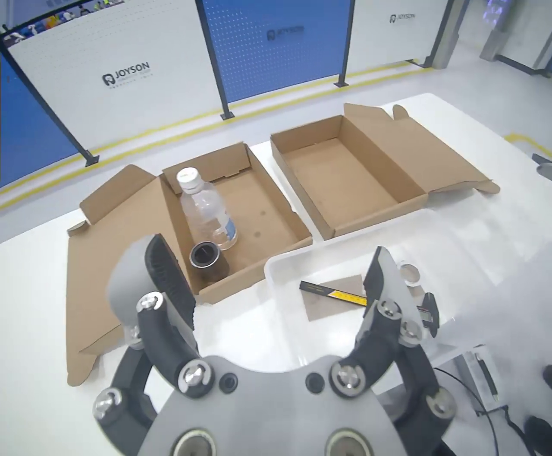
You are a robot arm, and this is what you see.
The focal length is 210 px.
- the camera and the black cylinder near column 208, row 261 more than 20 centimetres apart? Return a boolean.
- true
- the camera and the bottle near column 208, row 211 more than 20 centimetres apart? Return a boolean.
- true
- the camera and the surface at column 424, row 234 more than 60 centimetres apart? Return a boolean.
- false
